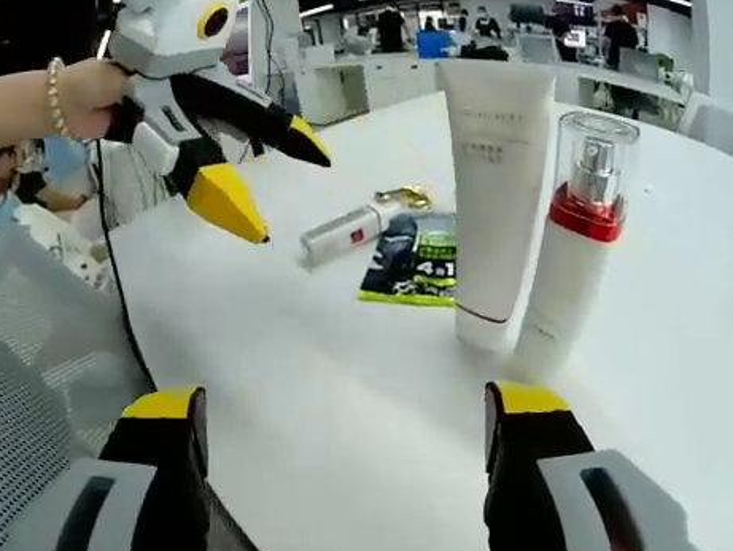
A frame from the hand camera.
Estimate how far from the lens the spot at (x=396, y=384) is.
22.3 centimetres.
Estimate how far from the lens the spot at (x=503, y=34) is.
432.6 centimetres.
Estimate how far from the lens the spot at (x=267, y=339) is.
26.7 centimetres.
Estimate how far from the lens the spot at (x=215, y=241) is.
40.7 centimetres.
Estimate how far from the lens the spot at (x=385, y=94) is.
267.8 centimetres.
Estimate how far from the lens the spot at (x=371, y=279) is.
30.9 centimetres.
